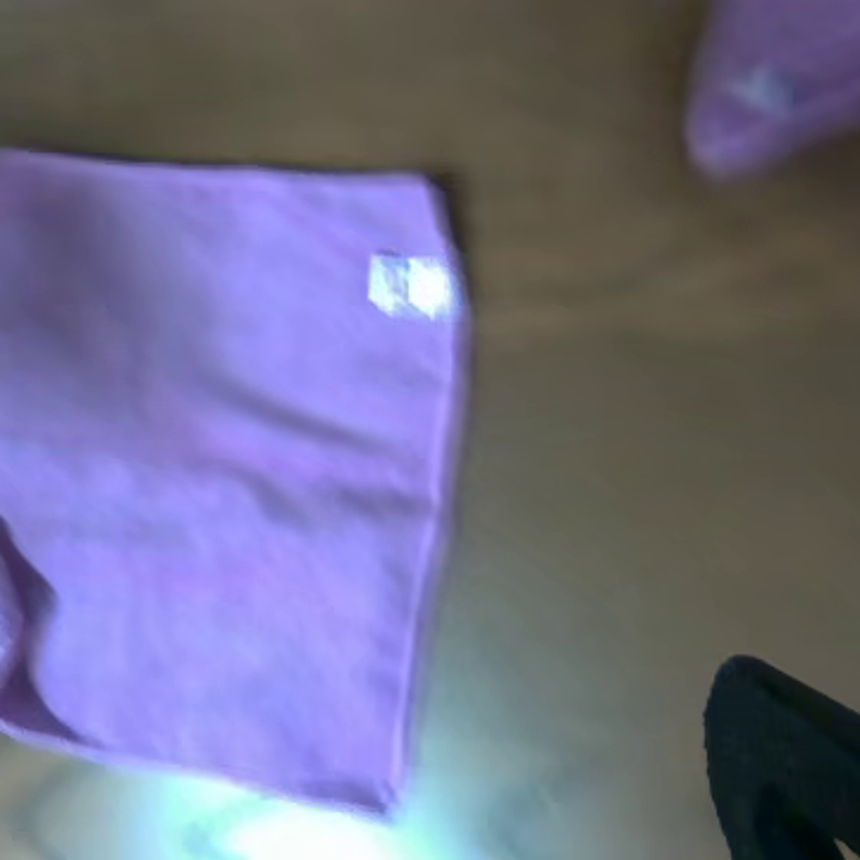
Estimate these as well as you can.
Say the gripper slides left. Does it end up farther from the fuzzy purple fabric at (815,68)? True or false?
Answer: true
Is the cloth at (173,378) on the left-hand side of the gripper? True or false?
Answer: true
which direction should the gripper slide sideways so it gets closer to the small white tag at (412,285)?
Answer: right
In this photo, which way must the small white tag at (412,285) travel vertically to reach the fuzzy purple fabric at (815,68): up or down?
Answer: up
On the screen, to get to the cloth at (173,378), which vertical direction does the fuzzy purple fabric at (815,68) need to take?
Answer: down
